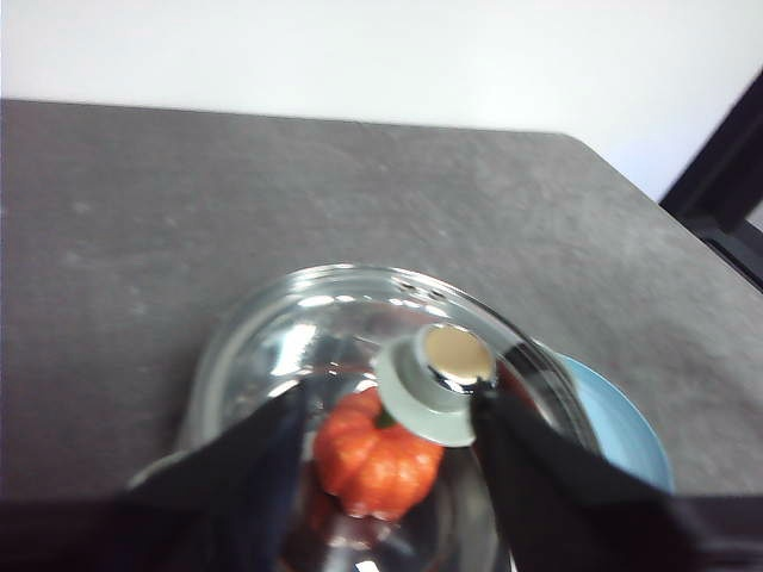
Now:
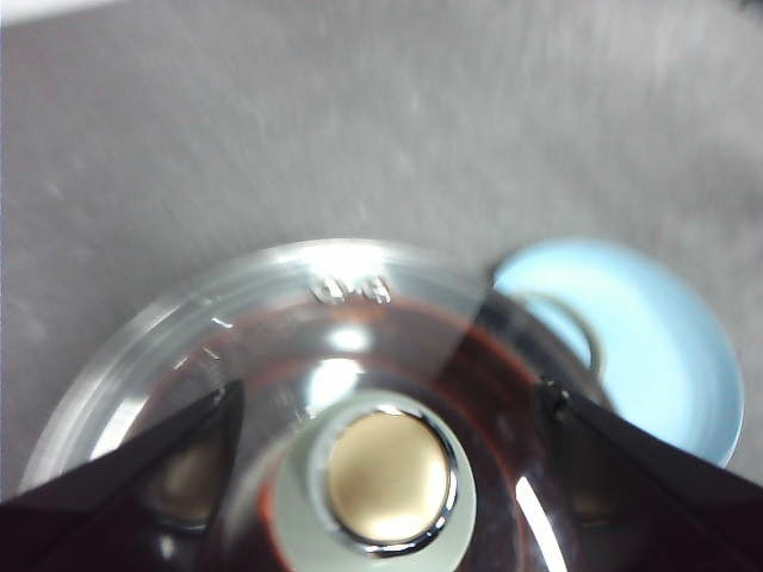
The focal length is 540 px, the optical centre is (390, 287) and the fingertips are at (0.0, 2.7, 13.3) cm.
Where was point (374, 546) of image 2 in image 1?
[447, 380]
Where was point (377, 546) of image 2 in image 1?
[447, 384]
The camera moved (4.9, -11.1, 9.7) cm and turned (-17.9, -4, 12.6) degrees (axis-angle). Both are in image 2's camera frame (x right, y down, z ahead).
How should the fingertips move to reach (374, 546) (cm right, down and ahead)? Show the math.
In image 1: (447, 380)
Lens distortion: small
Corrected for the turn = (447, 380) rotated by (17.9, 4, -12.6) degrees = (486, 192)
Shift in y = 192 - 546 = -354 px
Pixels from centre = 192 - 287 = -95 px
Depth = (focal length * move down - pixels from centre * move ahead) / shift = (540 * (-11.1) - (-95) * 9.7) / (-354) = (-5994 - (-921.5)) / (-354) = -5072.5 / (-354) = 14.3 cm
Right of the camera = (x - centre x) * depth / focal length = (374 - 390) * 14.3 / 540 = -0.4 cm
Down from the camera = (y - centre y) * depth / focal length = (546 - 287) * 14.3 / 540 = 6.9 cm
From the fingertips = (right, down, depth) - fingertips = (-0.4, 6.9, 14.3) - (0.0, 2.7, 13.3) = (-0.4, 4.2, 1.0) cm
Between the fingers? no
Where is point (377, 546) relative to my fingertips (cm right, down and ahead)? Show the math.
In image 1: (447, 384)
Lens distortion: small
Corrected for the turn = (447, 384) rotated by (17.9, 4, -12.6) degrees = (487, 196)
Shift in y = 196 - 546 = -350 px
Pixels from centre = 196 - 287 = -91 px
Depth = (focal length * move down - pixels from centre * move ahead) / shift = (540 * (-11.1) - (-91) * 9.7) / (-350) = (-5994 - (-882.7)) / (-350) = -5111.3 / (-350) = 14.6 cm
Right of the camera = (x - centre x) * depth / focal length = (377 - 390) * 14.6 / 540 = -0.4 cm
Down from the camera = (y - centre y) * depth / focal length = (546 - 287) * 14.6 / 540 = 7.0 cm
From the fingertips = (right, down, depth) - fingertips = (-0.4, 7.0, 14.6) - (0.0, 2.7, 13.3) = (-0.4, 4.3, 1.3) cm
Between the fingers? no
